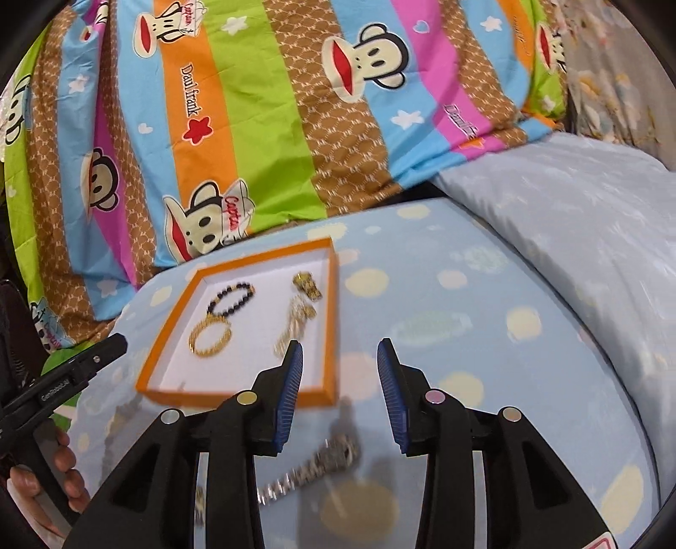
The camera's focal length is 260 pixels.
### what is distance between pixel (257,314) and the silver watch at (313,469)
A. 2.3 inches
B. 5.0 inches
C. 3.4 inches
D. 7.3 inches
D

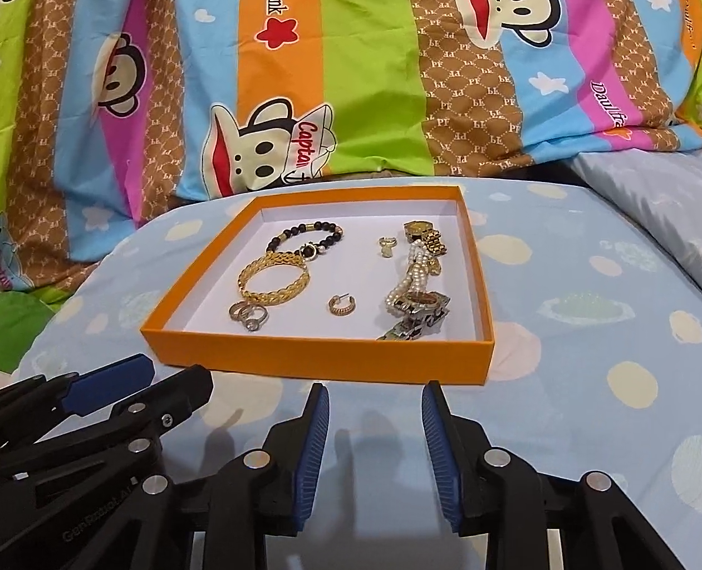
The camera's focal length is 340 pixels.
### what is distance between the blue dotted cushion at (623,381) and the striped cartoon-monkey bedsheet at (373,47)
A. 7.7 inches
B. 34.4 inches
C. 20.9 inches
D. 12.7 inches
C

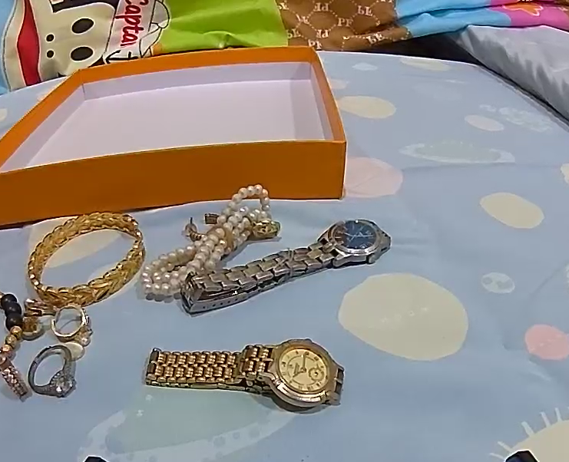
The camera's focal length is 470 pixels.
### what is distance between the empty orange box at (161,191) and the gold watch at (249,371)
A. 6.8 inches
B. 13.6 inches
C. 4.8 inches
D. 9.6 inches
C

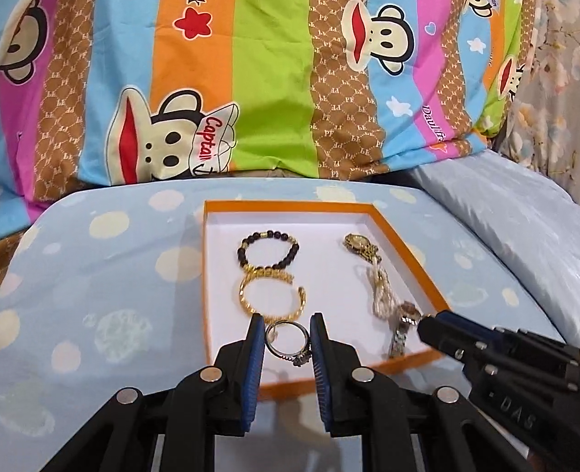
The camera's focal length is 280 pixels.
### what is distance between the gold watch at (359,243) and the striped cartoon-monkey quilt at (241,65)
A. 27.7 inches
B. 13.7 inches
B

